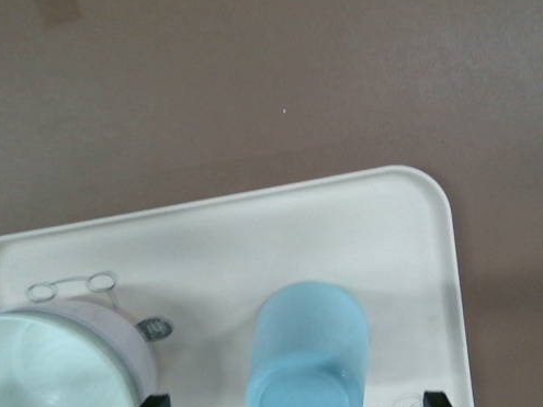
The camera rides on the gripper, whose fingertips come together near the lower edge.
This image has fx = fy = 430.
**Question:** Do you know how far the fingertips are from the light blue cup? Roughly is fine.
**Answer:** 3 centimeters

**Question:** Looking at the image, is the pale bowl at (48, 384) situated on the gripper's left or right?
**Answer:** left

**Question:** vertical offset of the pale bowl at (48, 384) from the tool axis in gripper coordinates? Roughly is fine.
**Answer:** down by 4 centimeters

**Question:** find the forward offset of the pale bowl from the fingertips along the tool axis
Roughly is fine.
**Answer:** 10 centimeters

